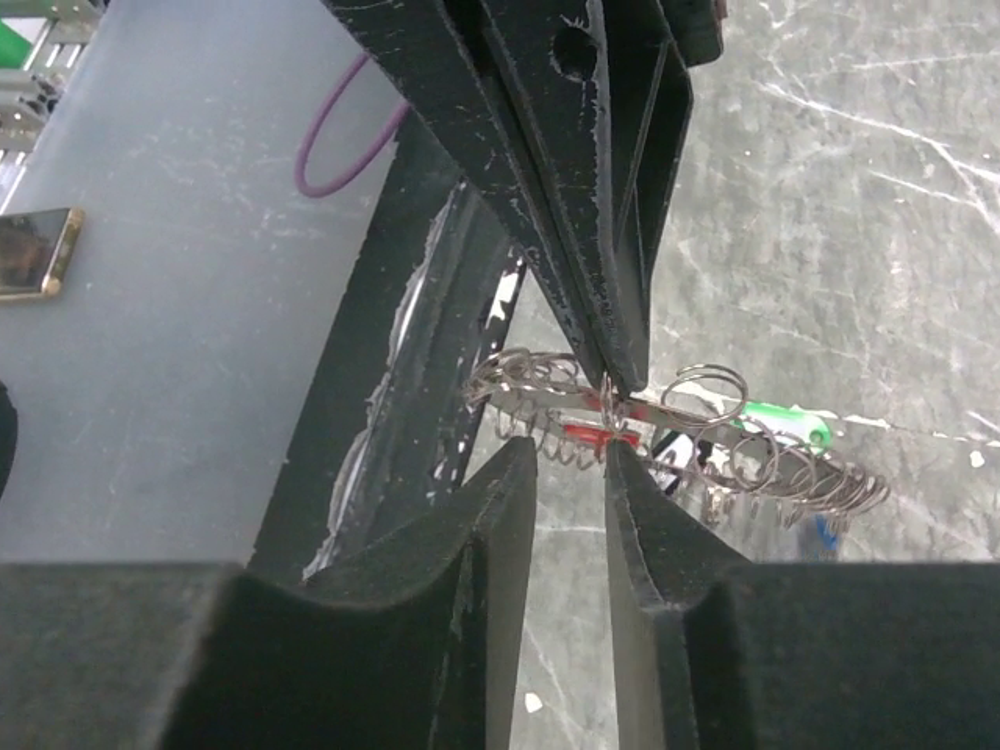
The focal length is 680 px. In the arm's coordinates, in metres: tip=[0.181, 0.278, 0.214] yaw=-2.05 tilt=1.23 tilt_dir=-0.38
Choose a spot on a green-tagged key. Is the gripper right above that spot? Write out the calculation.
Green-tagged key: pixel (807, 422)
Going straight down, the gripper lands at: (693, 544)
Error right in the picture: about 0.060 m
Error up in the picture: about 0.058 m
Picture right, in the arm's axes = (cos(yaw), sin(yaw)) = (cos(-2.05), sin(-2.05)) = (-0.461, -0.887)
Picture up, in the arm's axes = (-sin(yaw), cos(yaw)) = (0.887, -0.461)
Move = error right * picture right + error up * picture up = 0.060 * (-0.461, -0.887) + 0.058 * (0.887, -0.461) = (0.024, -0.080) m
Target = tip + move = (0.181, 0.278) + (0.024, -0.080) = (0.205, 0.198) m
Distance to move = sqrt(0.024^2 + (-0.080)^2) = 0.084 m
Lined up (within 0.02 m)? 0.084 >= 0.02, so no
